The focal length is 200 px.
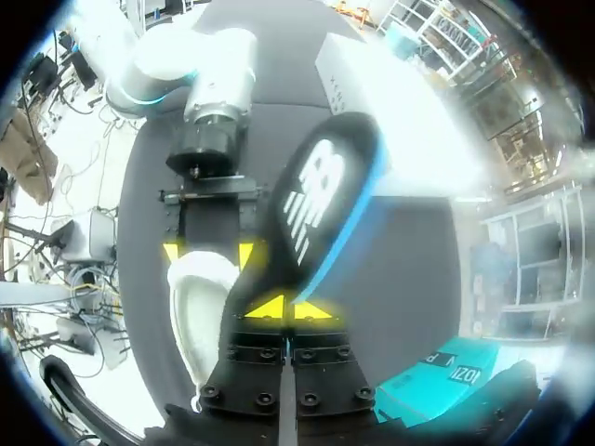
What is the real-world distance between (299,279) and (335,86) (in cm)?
37.8

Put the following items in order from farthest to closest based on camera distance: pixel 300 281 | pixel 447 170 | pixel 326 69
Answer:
pixel 326 69
pixel 447 170
pixel 300 281

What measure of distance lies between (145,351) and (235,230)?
24.8 cm

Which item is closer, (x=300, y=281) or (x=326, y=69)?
(x=300, y=281)

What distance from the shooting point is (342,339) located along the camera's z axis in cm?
7.4

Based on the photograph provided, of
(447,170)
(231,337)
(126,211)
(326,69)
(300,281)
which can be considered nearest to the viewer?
(231,337)

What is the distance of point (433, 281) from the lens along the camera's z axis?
32.5 centimetres

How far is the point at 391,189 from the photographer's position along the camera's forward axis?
29.4 cm

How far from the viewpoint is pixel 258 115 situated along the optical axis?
0.304 meters

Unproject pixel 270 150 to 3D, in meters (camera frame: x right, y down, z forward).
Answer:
(-0.034, -0.119, 0.295)

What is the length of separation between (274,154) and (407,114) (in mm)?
247

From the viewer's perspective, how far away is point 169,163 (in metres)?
0.162

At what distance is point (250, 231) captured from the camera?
22.3 cm

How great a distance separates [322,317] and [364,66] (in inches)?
16.39

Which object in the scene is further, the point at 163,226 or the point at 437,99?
the point at 437,99

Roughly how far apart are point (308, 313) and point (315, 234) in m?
0.040

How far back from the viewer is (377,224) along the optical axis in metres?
0.313

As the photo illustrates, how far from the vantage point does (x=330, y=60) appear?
0.305 metres

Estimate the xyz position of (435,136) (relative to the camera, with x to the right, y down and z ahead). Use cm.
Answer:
(27.7, -17.1, 27.3)

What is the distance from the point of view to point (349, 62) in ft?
0.841

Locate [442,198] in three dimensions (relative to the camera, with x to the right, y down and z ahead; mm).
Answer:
(369, -66, 374)

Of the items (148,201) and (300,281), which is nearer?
(300,281)
